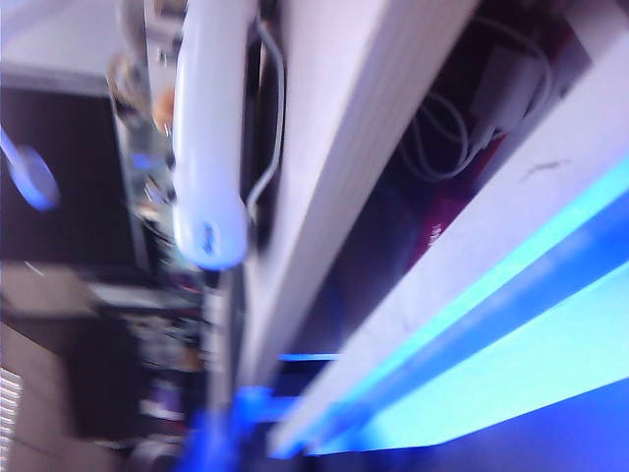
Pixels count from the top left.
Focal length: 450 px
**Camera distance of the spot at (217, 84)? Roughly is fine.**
I'd say 9 inches.

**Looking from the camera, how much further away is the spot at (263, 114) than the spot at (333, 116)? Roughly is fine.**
Looks like 5 inches.

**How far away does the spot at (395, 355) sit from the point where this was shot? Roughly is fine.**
Roughly 6 inches from the viewpoint.

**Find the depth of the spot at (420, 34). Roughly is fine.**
That's 5 inches.

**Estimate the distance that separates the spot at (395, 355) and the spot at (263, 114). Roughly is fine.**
Somewhere around 7 inches.

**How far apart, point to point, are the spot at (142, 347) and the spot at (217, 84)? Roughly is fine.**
About 61 inches apart.

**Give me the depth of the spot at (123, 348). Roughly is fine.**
The spot at (123, 348) sits about 61 inches away.

